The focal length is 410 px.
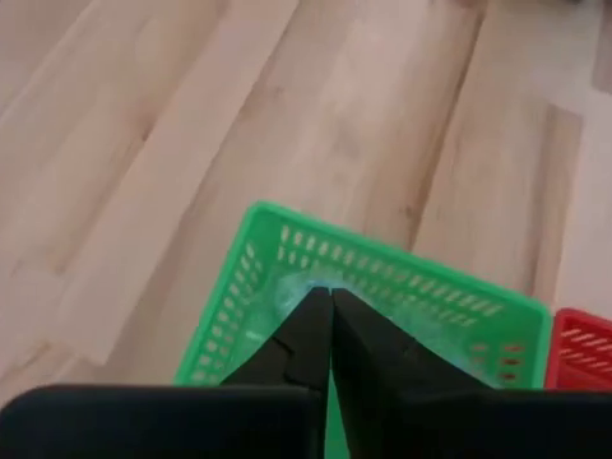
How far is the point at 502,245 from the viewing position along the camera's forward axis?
26.6cm

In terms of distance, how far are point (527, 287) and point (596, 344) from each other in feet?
0.176

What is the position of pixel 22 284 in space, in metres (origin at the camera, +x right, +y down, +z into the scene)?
(-0.161, 0.032, 0.229)

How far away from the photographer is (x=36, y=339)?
0.221 meters

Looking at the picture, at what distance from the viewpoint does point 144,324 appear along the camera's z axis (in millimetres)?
229

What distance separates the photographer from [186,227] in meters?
0.250

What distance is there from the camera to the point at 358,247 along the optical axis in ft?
0.658

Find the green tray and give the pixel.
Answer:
(276, 255)

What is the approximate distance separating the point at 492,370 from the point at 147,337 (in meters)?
0.184

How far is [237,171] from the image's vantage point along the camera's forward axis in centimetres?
26.5

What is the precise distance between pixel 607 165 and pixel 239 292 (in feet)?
0.895

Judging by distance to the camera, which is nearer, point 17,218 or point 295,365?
point 295,365

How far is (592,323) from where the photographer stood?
0.638 ft

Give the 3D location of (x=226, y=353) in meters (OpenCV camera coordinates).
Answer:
(-0.042, 0.065, 0.214)

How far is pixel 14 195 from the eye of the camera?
24.6cm

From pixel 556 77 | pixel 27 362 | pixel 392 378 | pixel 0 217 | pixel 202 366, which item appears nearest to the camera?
pixel 392 378

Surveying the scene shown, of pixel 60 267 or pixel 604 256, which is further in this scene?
pixel 604 256

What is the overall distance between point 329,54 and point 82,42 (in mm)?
176
